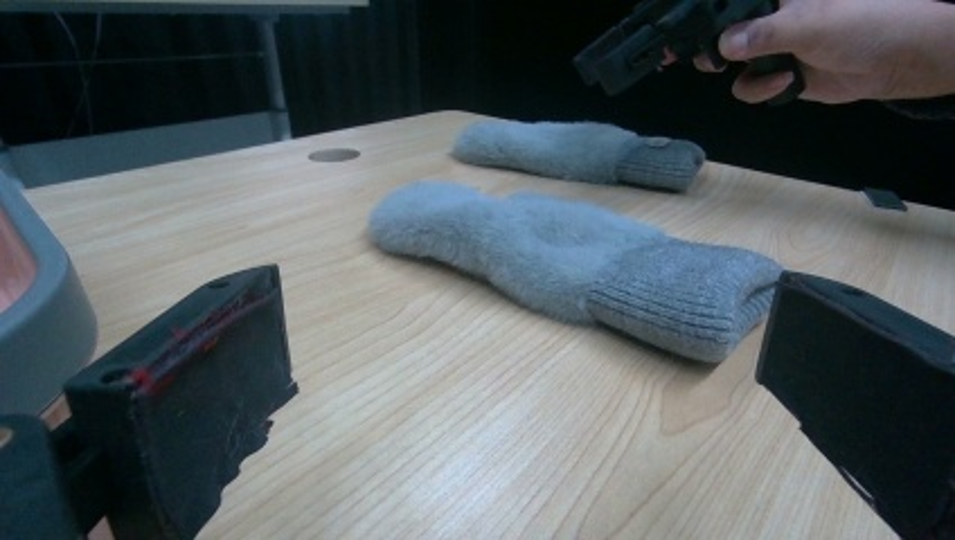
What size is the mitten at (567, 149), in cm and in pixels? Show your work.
Real size ≈ 21.1 cm
Endpoints: (459, 136), (701, 166)
Apparent size = √((701 − 459)² + (166 − 136)²) = 244 px
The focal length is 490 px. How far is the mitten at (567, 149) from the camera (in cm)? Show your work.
Distance from the camera = focal length × real size ÷ apparent size = 490 × 21.1 ÷ 244 = 42.4 cm
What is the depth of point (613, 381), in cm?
19.9
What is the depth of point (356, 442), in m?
0.168
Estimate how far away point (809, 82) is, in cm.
31.7
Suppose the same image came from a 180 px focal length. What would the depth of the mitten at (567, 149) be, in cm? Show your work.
Distance from the camera = focal length × real size ÷ apparent size = 180 × 21.1 ÷ 244 = 15.6 cm
